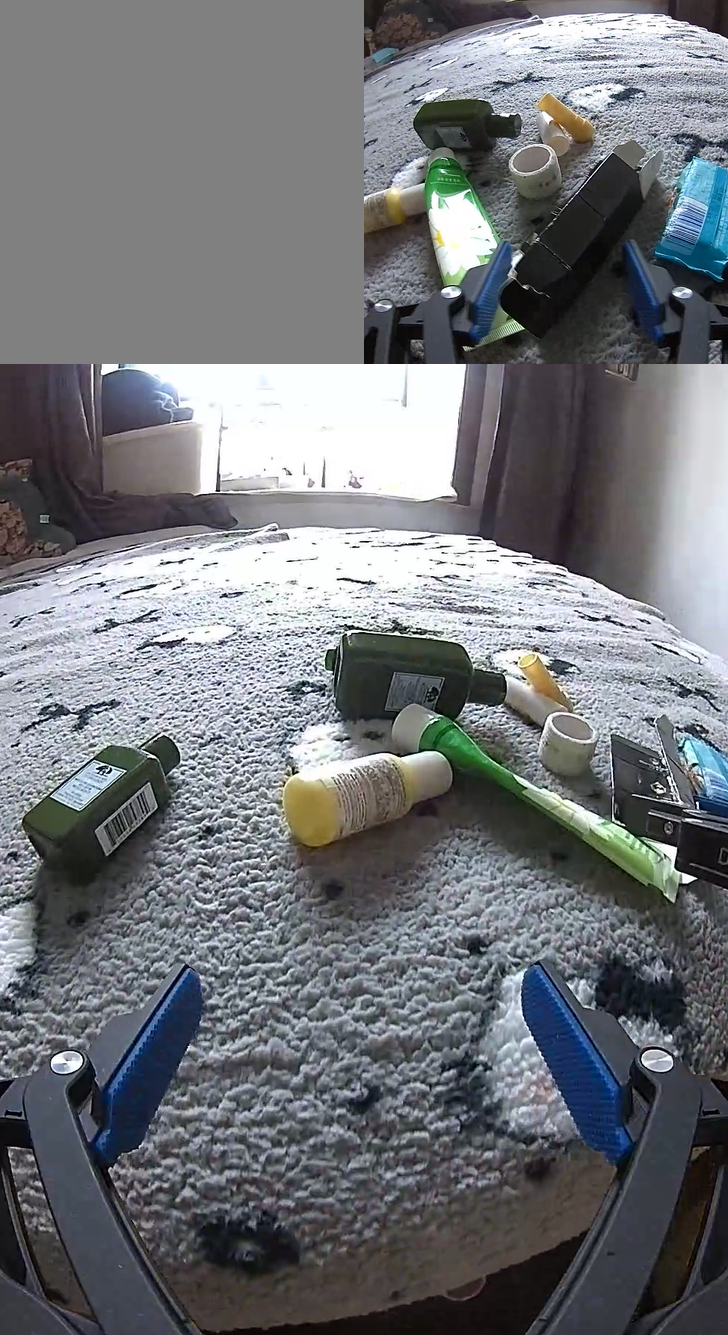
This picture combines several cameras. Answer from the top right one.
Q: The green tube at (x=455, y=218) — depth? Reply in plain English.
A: Judging by eye, the green tube at (x=455, y=218) is 14.0 cm from the camera.
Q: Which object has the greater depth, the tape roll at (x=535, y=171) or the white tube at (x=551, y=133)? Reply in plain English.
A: Comparing how far the tape roll at (x=535, y=171) and the white tube at (x=551, y=133) are from the camera, the farther is the white tube.
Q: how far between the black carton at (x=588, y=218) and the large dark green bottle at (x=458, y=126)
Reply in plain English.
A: distance from the black carton at (x=588, y=218) to the large dark green bottle at (x=458, y=126) is roughly 15.1 cm
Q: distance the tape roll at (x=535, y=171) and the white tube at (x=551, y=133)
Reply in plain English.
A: The tape roll at (x=535, y=171) and the white tube at (x=551, y=133) sit about 5.8 cm from each other.
